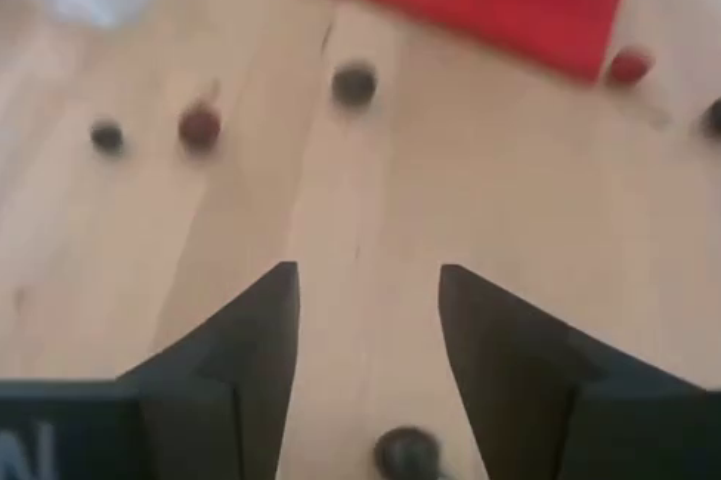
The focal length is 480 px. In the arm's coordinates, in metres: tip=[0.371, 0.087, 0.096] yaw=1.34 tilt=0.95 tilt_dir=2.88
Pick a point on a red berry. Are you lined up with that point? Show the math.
Red berry: pixel (631, 64)
Spot straight below the gripper: (338, 412)
Gap right in the picture ~ 0.187 m
Gap up in the picture ~ 0.208 m
Picture right, in the arm's axes = (cos(yaw), sin(yaw)) = (cos(1.34), sin(1.34)) = (0.229, 0.973)
Picture up, in the arm's axes = (-sin(yaw), cos(yaw)) = (-0.973, 0.229)
Move = gap right * picture right + gap up * picture up = 0.187 * (0.229, 0.973) + 0.208 * (-0.973, 0.229) = (-0.160, 0.230) m
Target = tip + move = (0.371, 0.087) + (-0.160, 0.230) = (0.211, 0.317) m
Distance to move = sqrt((-0.160)**2 + 0.230**2) = 0.280 m
Lined up (within 0.02 m)? 0.280 >= 0.02, so no
